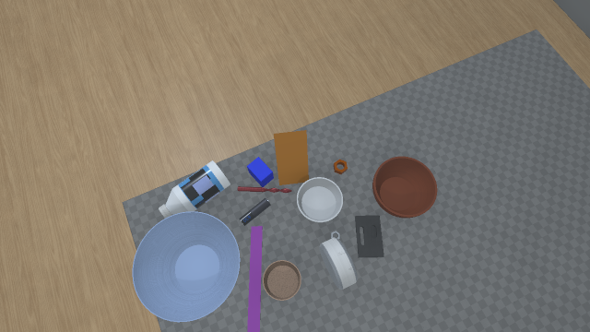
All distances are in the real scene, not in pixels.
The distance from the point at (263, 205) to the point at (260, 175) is 58mm.
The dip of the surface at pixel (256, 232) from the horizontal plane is 1°.
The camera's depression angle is 69°.
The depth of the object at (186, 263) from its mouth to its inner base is 70mm.
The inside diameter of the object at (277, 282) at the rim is 62mm.
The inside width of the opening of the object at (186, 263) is 174mm.
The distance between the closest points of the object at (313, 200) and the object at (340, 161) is 33mm.
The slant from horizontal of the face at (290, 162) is 59°.
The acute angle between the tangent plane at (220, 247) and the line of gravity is 40°.
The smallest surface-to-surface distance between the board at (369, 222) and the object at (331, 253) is 28mm.
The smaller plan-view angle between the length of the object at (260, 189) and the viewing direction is 89°.
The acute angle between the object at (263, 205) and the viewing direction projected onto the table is 49°.
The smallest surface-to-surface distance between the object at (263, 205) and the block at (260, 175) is 25mm.
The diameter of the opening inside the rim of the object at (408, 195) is 111mm.
